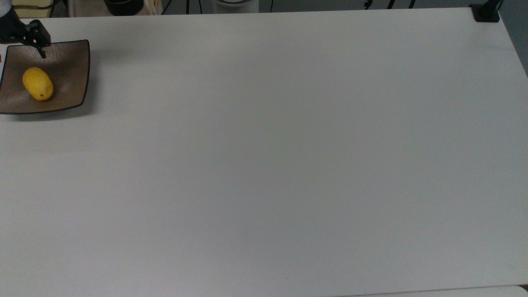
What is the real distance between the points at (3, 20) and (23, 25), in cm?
6.5
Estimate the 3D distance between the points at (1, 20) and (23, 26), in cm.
6.5
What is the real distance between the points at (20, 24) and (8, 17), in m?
0.042
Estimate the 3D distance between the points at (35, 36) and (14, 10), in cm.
8.2
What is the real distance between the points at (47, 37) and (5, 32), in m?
0.095
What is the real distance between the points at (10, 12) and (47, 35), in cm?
10.7
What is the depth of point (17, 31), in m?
0.769
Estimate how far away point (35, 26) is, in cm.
77.3
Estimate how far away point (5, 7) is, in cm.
69.2
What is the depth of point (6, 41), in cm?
78.7
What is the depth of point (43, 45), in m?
0.828
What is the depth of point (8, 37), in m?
0.776
